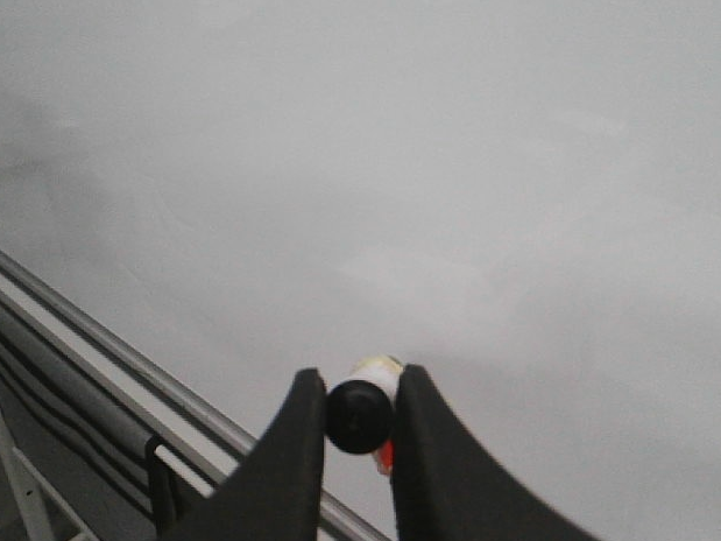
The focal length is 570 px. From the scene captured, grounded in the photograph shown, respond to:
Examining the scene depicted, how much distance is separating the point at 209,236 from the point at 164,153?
0.06 metres

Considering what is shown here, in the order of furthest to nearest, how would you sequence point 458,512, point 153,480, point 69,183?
point 153,480
point 69,183
point 458,512

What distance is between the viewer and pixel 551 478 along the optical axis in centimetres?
24.7

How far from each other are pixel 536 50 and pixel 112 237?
13.18 inches

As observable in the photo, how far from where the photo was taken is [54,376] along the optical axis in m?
0.61

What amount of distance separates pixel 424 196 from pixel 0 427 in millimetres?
918

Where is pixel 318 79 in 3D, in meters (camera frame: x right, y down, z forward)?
(-0.018, -0.083, 0.246)

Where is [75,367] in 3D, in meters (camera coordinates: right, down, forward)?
(-0.295, 0.100, 0.598)

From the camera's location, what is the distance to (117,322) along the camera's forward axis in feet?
1.53

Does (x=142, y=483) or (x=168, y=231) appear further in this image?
(x=142, y=483)

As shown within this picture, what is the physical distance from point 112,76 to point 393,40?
0.676 feet

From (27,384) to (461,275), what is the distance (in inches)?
24.69

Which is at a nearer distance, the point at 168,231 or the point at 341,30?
the point at 341,30

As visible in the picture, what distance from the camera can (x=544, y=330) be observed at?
0.729 ft

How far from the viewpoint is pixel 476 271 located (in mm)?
231

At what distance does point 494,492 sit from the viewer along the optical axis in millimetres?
72

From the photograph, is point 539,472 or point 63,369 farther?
point 63,369

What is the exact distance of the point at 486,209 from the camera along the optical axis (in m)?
0.22

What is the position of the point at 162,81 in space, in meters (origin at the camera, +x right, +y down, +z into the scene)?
(-0.109, -0.104, 0.314)

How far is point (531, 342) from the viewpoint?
0.23 meters

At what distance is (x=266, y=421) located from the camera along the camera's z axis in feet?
1.23

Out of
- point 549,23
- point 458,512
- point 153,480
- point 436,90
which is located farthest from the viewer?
point 153,480

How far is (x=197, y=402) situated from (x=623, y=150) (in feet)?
1.14
